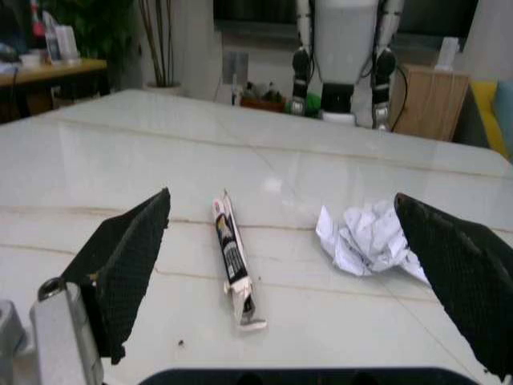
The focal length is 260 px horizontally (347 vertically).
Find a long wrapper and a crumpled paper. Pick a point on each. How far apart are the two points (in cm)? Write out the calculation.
Long wrapper: at (234, 269), depth ~ 30.2 cm
Crumpled paper: at (370, 237), depth ~ 34.5 cm
Gap across the image ~ 18.0 cm
Depth gap = 34.5 - 30.2 = 4.3 cm
Straight-line distance = sqrt(gap across the image**2 + depth gap**2) = sqrt(18.0**2 + 4.3**2) = 18.5 cm
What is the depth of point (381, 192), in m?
0.516
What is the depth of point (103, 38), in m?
2.252
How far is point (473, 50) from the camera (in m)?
1.793
